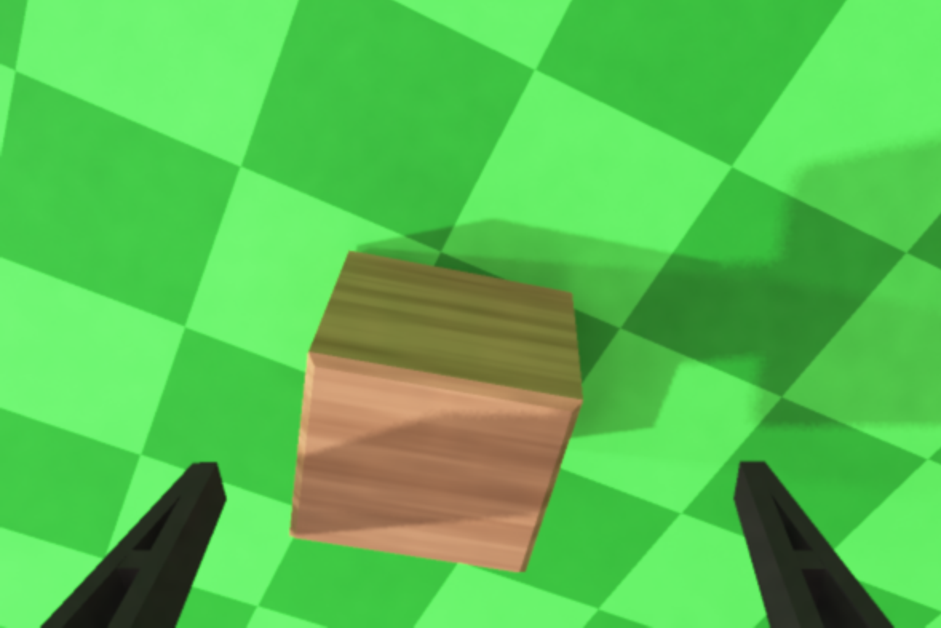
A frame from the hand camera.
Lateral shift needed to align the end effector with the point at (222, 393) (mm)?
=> 57 mm to the left
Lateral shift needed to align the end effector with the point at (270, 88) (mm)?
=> 36 mm to the left
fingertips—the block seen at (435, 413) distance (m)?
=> 0.027 m
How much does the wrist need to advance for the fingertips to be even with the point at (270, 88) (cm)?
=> 2.5 cm
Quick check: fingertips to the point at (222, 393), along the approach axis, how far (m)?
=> 0.025 m
